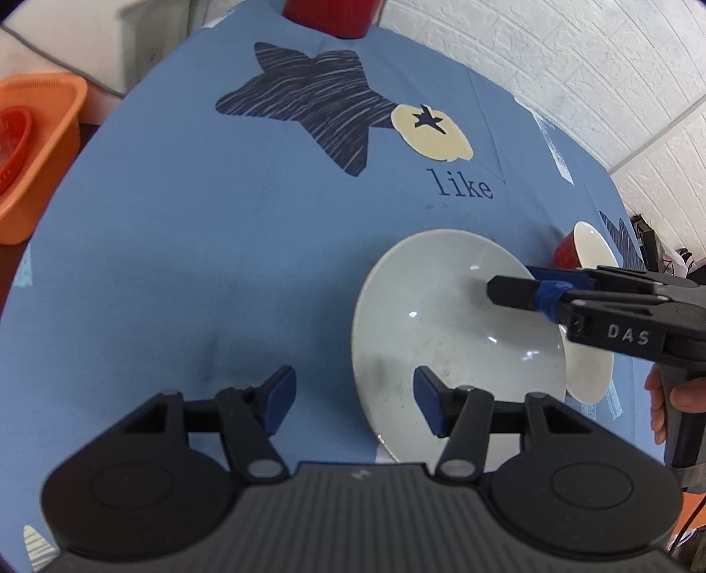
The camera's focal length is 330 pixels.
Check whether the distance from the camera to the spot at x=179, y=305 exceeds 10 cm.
yes
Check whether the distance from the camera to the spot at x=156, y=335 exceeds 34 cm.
no
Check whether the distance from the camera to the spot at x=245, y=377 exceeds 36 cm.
no
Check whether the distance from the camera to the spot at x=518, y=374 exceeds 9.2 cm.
yes
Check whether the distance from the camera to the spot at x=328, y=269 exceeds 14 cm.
yes
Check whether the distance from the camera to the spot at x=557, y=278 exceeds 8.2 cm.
yes
